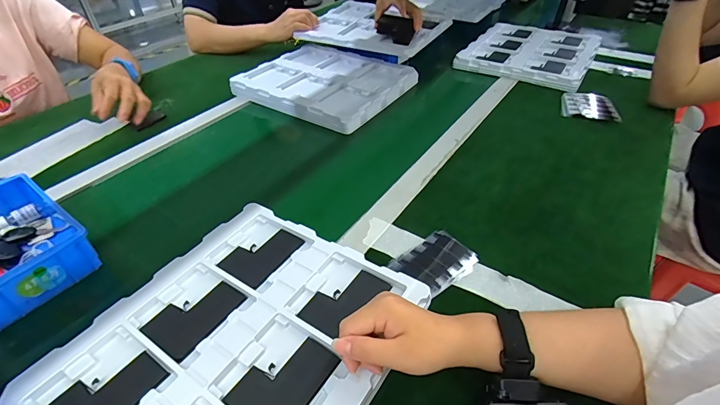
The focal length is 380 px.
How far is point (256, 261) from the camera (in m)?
0.47
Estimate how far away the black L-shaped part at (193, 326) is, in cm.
40.8
